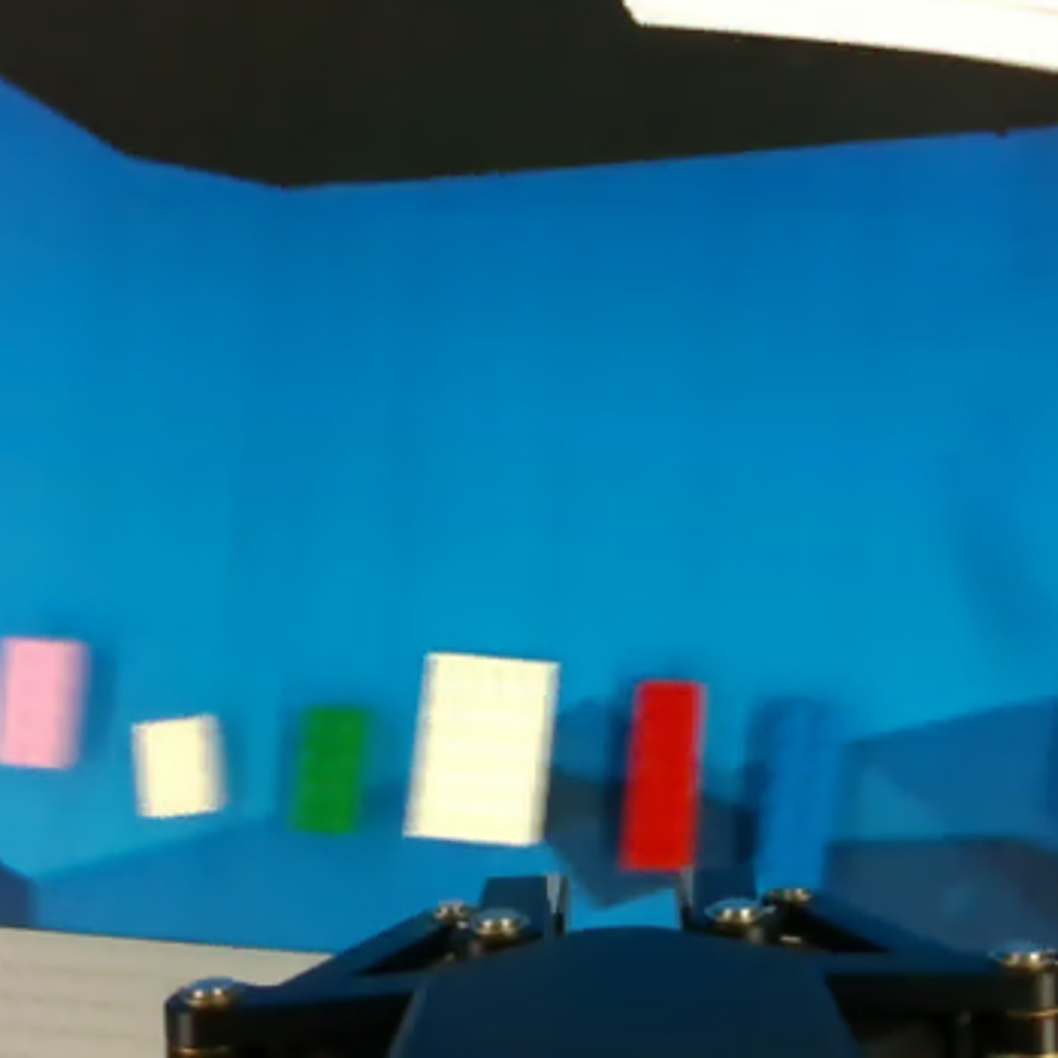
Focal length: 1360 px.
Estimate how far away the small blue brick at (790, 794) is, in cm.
35.4
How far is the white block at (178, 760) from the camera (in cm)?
34.7
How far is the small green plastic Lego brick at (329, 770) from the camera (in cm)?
34.0
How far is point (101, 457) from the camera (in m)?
0.358
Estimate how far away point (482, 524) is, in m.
0.360
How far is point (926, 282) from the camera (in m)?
0.359
